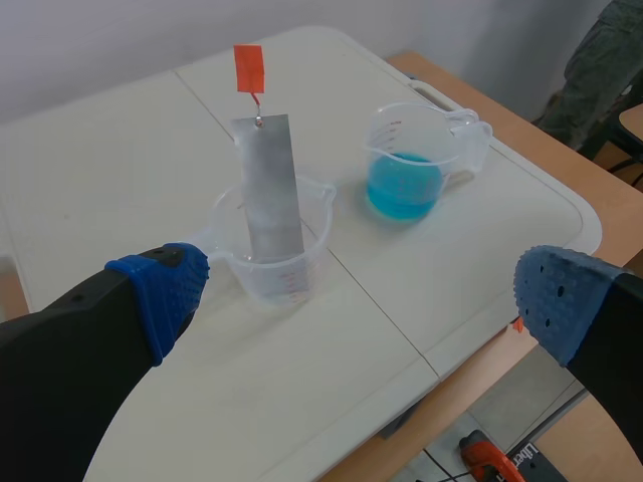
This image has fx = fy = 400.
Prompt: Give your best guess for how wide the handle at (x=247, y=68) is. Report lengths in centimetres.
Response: 2.1 cm, roughly.

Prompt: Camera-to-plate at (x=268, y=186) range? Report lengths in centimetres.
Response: About 31.9 cm from the camera.

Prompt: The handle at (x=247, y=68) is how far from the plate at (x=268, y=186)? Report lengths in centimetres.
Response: Somewhere around 8.8 cm.

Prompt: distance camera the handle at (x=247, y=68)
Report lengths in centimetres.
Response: Approximately 28.8 cm.

